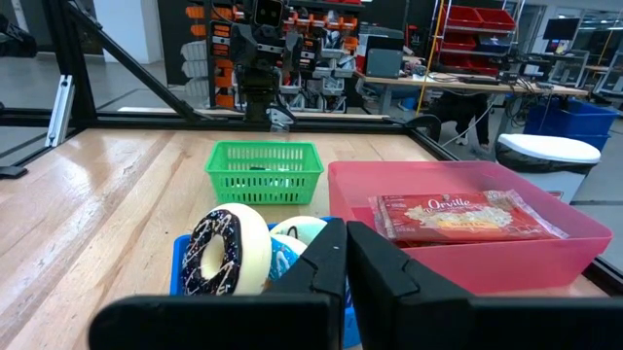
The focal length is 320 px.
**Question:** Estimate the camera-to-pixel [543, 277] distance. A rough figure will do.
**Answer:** About 1 ft.

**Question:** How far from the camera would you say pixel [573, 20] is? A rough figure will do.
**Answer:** About 13 ft.

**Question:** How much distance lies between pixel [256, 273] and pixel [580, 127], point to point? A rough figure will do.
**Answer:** About 11 ft.

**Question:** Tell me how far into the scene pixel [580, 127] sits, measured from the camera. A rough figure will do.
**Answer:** About 9 ft.

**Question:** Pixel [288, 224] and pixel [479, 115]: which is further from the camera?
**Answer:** Pixel [479, 115].

